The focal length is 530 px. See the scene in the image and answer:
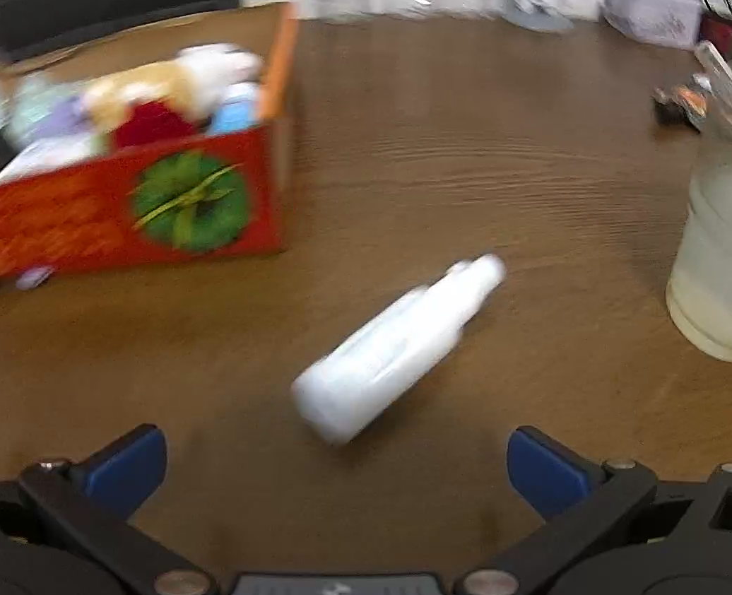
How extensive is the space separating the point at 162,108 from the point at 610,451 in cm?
29.5

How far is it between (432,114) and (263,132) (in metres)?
0.183

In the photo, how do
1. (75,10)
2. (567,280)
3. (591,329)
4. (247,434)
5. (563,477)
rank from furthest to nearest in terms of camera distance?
(75,10) → (567,280) → (591,329) → (247,434) → (563,477)

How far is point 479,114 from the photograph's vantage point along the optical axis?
0.352 metres

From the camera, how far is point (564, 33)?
0.490 metres

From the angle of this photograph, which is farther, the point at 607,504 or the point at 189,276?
the point at 189,276

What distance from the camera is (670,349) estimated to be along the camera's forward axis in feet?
0.673

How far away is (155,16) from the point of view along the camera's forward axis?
431mm

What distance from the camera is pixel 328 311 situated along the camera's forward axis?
23.0 cm

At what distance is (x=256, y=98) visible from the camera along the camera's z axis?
328mm

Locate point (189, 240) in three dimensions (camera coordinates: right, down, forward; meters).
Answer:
(-0.085, -0.028, 0.244)

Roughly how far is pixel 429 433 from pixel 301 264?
0.351ft

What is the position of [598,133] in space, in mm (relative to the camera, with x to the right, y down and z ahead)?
(165, -115, 334)

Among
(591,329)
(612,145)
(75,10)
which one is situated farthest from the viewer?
(75,10)

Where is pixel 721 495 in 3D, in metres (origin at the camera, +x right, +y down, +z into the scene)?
(0.059, 0.032, 0.068)

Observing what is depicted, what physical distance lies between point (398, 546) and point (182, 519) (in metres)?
0.075

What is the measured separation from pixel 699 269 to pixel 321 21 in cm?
48.8

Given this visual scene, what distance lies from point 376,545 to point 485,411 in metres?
0.065

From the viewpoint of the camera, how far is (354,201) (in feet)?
0.931

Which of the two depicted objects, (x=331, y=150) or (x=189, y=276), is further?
(x=331, y=150)

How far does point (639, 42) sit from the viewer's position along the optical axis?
0.485 metres

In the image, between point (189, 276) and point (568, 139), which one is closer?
point (189, 276)

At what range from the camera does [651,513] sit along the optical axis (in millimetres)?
76
